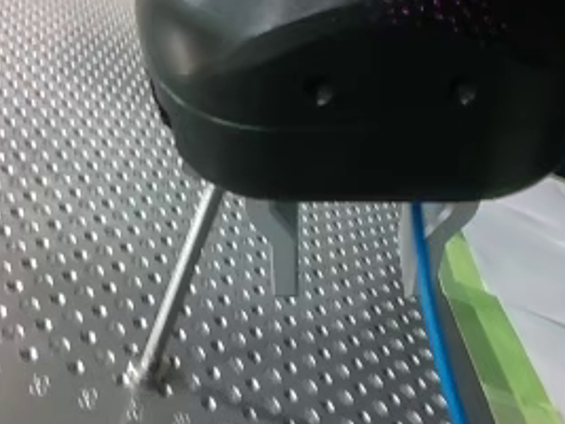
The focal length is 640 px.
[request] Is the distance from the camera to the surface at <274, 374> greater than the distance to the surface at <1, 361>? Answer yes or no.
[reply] yes
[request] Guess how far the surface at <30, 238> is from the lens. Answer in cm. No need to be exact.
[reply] 35 centimeters
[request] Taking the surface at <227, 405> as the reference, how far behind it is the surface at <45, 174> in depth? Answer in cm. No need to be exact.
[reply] 11 centimeters
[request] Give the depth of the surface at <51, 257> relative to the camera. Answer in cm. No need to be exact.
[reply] 34 centimeters
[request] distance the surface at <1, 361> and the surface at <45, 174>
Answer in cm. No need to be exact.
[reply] 16 centimeters
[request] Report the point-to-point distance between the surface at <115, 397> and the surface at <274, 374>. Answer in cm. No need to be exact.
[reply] 8 centimeters
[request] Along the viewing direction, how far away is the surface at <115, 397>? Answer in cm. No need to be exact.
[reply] 27 centimeters
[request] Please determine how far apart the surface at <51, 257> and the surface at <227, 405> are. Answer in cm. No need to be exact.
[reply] 12 centimeters
